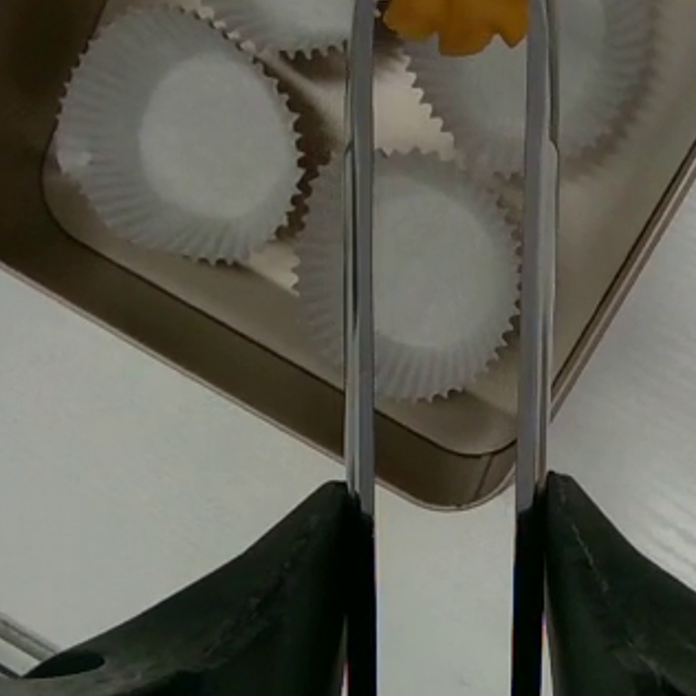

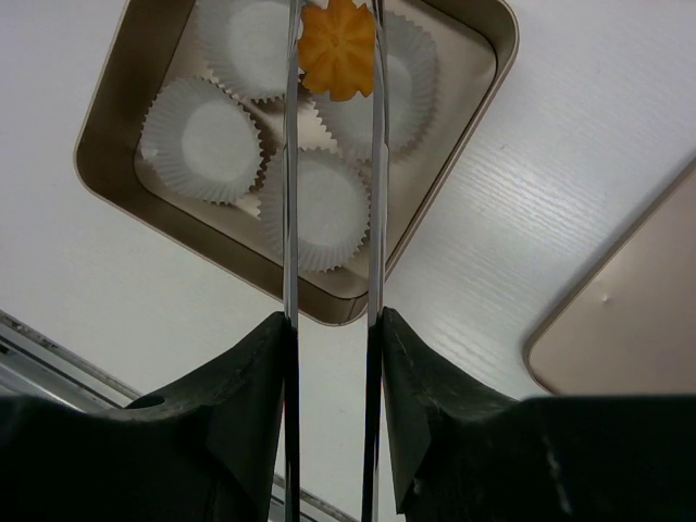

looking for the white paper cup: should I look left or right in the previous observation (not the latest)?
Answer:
left
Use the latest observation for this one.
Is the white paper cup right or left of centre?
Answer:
left
